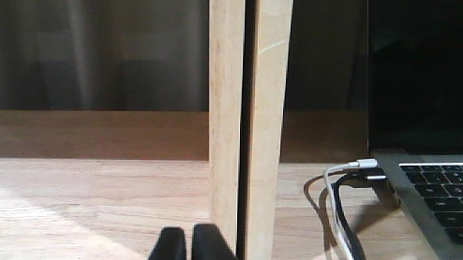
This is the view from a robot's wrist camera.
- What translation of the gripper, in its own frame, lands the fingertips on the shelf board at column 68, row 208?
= 10.1 centimeters left, 13.2 centimeters down, 25.8 centimeters forward
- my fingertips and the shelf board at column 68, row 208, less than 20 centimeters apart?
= no
